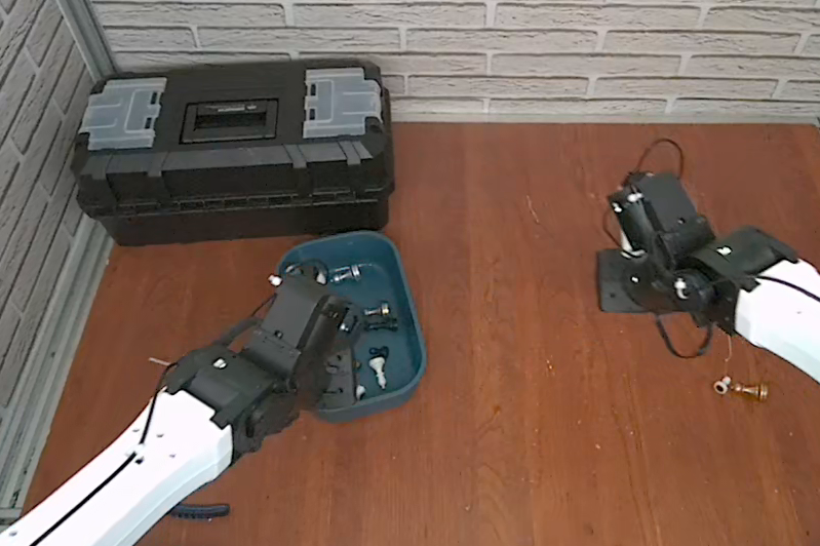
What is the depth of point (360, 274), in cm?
102.0
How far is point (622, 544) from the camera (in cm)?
82.5
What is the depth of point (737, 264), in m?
0.590
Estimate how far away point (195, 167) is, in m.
0.952
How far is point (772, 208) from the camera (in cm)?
111.9
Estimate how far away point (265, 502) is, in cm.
85.0
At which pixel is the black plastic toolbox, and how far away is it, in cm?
(222, 150), 94.8 cm
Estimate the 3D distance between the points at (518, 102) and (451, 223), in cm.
27.0
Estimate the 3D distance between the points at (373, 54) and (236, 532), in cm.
70.0
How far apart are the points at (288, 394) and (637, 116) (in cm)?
85.7
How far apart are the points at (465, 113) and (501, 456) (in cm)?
58.7
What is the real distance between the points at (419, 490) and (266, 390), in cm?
36.0
